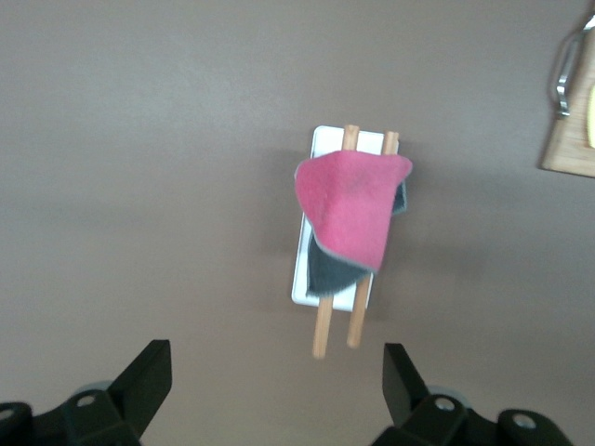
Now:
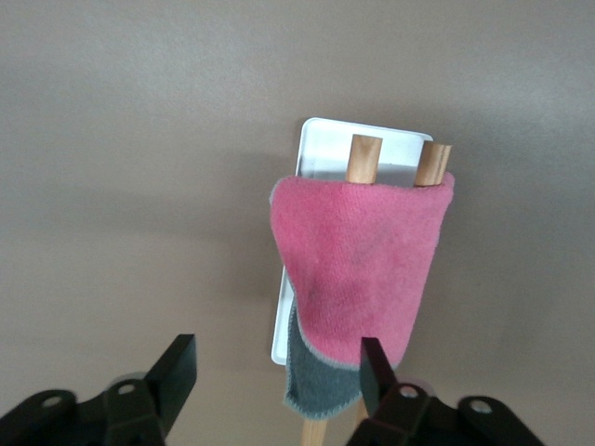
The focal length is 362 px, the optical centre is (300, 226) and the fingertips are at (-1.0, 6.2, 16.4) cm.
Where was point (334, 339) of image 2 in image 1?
[336, 240]
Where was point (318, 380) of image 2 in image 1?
[327, 270]
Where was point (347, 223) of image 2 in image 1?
[342, 171]
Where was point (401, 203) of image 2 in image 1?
[371, 161]
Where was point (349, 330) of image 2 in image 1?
[344, 234]
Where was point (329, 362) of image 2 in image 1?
[334, 256]
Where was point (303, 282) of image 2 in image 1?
[317, 214]
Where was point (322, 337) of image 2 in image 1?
[329, 239]
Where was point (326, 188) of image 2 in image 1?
[330, 155]
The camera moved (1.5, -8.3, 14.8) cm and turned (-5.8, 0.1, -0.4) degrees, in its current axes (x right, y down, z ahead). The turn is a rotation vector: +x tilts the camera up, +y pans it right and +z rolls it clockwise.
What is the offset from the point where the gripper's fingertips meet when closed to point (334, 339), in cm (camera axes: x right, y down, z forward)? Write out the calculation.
Same point in image 1: (336, 240)
Lens distortion: small
Corrected for the turn = (336, 240) rotated by (5.8, -0.1, 0.4) degrees = (335, 204)
Shift in y = 204 - 339 = -135 px
Pixels from centre = 204 - 226 = -22 px
Depth = (focal length * move down - pixels from centre * move ahead) / shift = (362 * (-8.3) - (-22) * 14.8) / (-135) = (-3004.6 - (-325.6)) / (-135) = -2679 / (-135) = 19.8 cm
Right of the camera = (x - centre x) * depth / focal length = (334 - 300) * 19.8 / 362 = 1.9 cm
Down from the camera = (y - centre y) * depth / focal length = (339 - 226) * 19.8 / 362 = 6.2 cm
Offset = (right, down, depth) - fingertips = (1.9, 6.2, 19.8) - (-1.0, 6.2, 16.4) = (2.9, 0.0, 3.4) cm
Between the fingers? no
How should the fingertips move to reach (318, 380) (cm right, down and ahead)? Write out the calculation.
Same point in image 1: (327, 270)
Lens distortion: small
Corrected for the turn = (327, 270) rotated by (5.8, -0.1, 0.4) degrees = (326, 233)
Shift in y = 233 - 380 = -147 px
Pixels from centre = 233 - 226 = 7 px
Depth = (focal length * move down - pixels from centre * move ahead) / shift = (362 * (-8.3) - 7 * 14.8) / (-147) = (-3004.6 - 103.6) / (-147) = -3108.2 / (-147) = 21.1 cm
Right of the camera = (x - centre x) * depth / focal length = (318 - 300) * 21.1 / 362 = 1.0 cm
Down from the camera = (y - centre y) * depth / focal length = (380 - 226) * 21.1 / 362 = 9.0 cm
Offset = (right, down, depth) - fingertips = (1.0, 9.0, 21.1) - (-1.0, 6.2, 16.4) = (2.0, 2.8, 4.7) cm
Between the fingers? no
